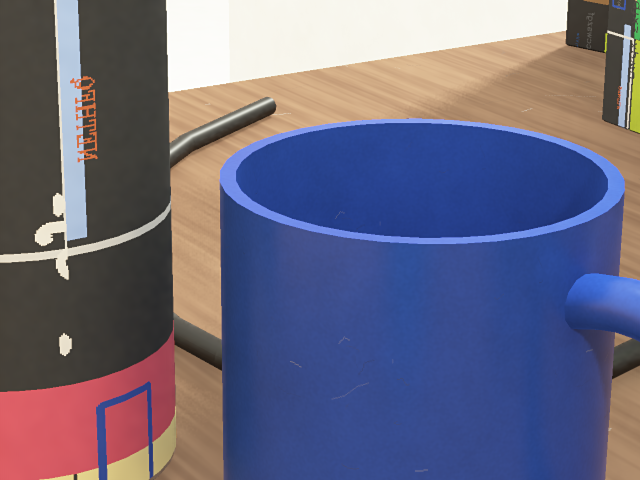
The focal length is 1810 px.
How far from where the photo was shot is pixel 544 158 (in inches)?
14.19

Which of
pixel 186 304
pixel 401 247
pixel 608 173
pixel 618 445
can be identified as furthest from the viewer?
pixel 186 304

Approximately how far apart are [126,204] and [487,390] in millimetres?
85

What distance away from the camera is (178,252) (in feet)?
1.71

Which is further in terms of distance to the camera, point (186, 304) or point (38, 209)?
point (186, 304)

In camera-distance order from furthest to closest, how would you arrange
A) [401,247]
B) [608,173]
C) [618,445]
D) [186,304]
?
1. [186,304]
2. [618,445]
3. [608,173]
4. [401,247]

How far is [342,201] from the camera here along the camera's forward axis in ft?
1.22

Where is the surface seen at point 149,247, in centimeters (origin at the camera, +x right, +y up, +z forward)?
(-3.4, -0.2, 36.3)

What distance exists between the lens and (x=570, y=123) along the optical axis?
649mm

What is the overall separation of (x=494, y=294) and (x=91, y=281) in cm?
8.7

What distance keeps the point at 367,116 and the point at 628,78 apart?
9.4cm

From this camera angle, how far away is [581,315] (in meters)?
0.31

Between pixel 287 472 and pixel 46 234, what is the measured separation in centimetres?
6.6

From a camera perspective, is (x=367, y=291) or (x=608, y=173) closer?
(x=367, y=291)

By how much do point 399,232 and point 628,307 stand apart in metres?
0.08

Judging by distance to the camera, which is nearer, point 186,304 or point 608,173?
point 608,173

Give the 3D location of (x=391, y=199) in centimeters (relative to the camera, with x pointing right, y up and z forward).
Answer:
(1.5, 0.8, 37.6)

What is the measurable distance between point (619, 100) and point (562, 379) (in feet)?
1.10

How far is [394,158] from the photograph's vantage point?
1.222 ft

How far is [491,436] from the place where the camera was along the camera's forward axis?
0.32 metres

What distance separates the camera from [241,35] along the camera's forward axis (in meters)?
2.18

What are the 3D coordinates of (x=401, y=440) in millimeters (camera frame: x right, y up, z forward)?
(14, -35, 315)

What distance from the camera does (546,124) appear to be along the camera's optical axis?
647mm
